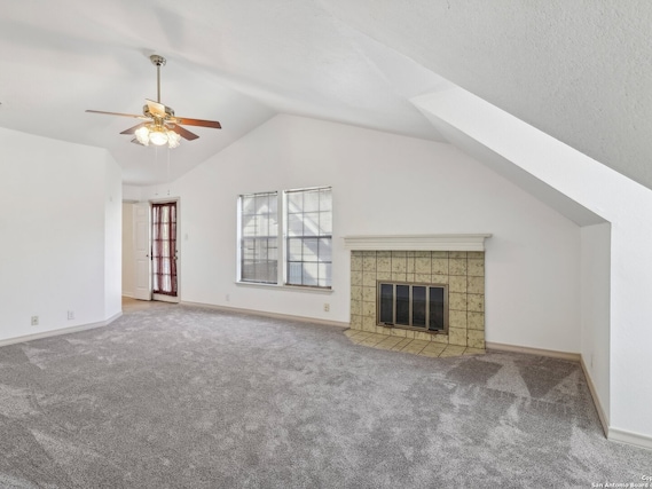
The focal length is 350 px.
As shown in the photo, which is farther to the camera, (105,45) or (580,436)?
(105,45)

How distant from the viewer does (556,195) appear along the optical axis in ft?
8.27

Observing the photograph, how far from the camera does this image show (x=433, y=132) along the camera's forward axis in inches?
141

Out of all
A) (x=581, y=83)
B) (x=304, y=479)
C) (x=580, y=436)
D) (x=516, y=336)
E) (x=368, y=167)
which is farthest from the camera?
(x=368, y=167)

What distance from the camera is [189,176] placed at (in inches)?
254

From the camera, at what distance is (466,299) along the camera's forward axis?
13.3 feet

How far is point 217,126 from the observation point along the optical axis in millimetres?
3222

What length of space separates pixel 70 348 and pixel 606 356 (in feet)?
16.3

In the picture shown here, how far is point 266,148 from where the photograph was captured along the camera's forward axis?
5.58 m

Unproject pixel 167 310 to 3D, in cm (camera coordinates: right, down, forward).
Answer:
(-273, 115, 602)

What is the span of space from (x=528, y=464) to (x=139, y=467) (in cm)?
208

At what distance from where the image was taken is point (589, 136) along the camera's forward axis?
0.98 m

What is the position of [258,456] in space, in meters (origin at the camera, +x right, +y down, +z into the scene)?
(-0.38, 1.18, 1.94)

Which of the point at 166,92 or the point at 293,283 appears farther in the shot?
the point at 293,283

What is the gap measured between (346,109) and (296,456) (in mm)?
3066

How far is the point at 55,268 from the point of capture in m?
4.48

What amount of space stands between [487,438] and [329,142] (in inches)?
157

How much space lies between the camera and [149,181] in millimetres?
6761

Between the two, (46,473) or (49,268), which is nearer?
(46,473)

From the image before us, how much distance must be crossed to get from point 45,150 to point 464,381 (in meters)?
5.46

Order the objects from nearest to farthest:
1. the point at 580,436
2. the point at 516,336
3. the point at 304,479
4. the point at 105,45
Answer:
1. the point at 304,479
2. the point at 580,436
3. the point at 105,45
4. the point at 516,336

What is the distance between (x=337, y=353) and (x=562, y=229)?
8.68ft

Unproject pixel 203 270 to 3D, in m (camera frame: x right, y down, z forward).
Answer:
(-2.22, 0.48, 6.33)
